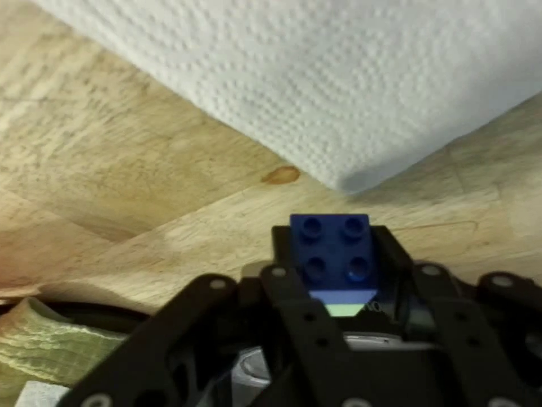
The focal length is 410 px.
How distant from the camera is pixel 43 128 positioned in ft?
0.50

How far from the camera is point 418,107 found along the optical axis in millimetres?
144

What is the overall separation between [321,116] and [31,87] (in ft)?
0.32

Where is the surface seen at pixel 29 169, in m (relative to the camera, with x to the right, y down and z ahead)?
(-0.101, -0.014, 0.170)

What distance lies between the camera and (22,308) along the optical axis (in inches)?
10.24

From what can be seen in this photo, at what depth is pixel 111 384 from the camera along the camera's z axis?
3.21 inches

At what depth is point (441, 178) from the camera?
0.629 feet

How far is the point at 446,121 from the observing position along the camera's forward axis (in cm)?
15.3

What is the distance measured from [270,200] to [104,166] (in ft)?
0.25

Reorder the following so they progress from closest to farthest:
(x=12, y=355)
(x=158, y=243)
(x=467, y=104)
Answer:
(x=467, y=104) → (x=158, y=243) → (x=12, y=355)

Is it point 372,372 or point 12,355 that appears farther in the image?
point 12,355

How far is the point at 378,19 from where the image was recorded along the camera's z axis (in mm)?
113

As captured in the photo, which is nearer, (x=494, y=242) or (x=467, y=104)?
(x=467, y=104)

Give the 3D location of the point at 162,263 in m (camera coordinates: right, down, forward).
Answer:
(-0.065, 0.036, 0.246)

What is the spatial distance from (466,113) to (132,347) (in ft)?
0.44

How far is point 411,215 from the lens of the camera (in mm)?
217

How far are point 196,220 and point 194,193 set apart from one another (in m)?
0.02
